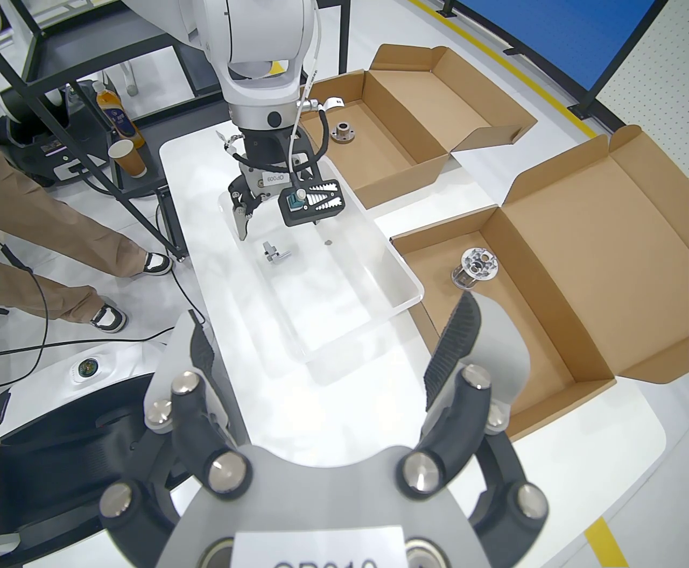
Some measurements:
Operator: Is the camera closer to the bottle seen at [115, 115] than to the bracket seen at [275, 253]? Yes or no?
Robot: no
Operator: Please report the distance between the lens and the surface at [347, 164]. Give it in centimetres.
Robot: roughly 55.2 cm
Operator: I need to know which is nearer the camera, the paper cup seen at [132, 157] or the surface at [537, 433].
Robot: the surface at [537, 433]
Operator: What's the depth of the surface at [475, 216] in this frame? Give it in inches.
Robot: roughly 17.7 in
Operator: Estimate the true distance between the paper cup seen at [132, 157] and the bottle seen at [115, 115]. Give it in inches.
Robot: roughly 6.5 in
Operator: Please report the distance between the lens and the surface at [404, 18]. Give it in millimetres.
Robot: roughly 2010 mm
